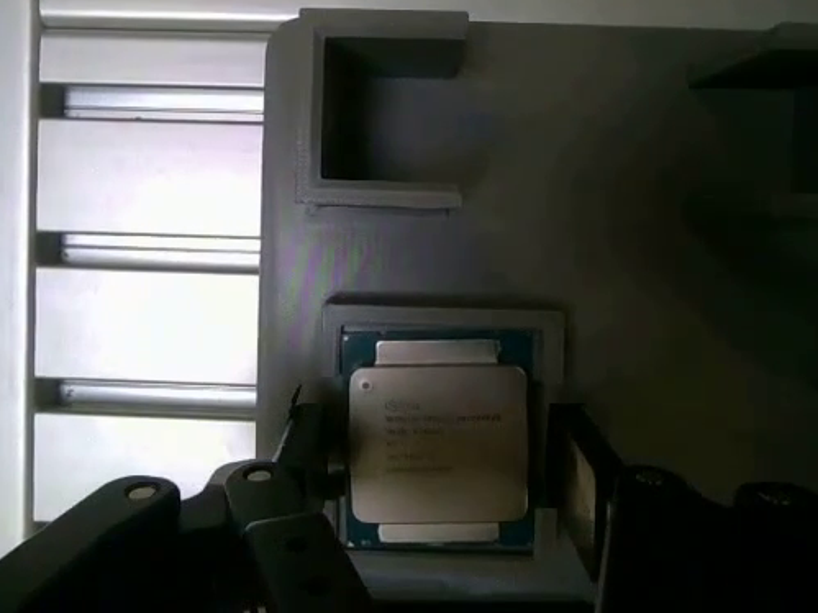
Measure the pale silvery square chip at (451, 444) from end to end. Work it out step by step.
Actual size ≈ 4.2 cm
Edges: (349, 444), (527, 444)
Size in pixels = 527 - 349 = 178 px
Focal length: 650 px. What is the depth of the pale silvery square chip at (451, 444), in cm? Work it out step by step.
Depth = focal length · actual size / size in pixels = 650 · 4.2 / 178 = 15.3 cm
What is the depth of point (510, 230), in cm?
16.4
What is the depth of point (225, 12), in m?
0.170
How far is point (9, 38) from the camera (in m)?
0.171
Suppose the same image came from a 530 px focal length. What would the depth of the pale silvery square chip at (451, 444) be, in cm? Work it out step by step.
Depth = focal length · actual size / size in pixels = 530 · 4.2 / 178 = 12.5 cm
